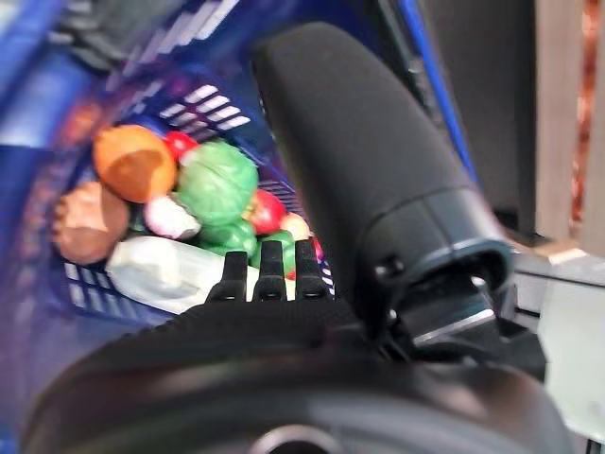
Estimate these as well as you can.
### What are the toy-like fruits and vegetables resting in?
A blue plastic basket

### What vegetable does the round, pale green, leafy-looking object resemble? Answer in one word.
Cabbage

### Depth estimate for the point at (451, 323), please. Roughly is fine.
I'd say 2 in.

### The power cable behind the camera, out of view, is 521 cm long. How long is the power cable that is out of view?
The power cable is 521 cm long.

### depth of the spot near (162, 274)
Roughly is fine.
Roughly 10 in.

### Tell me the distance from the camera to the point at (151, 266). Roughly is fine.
The depth is 10 in.

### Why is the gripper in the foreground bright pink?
The gripper in the foreground is black, not bright pink.

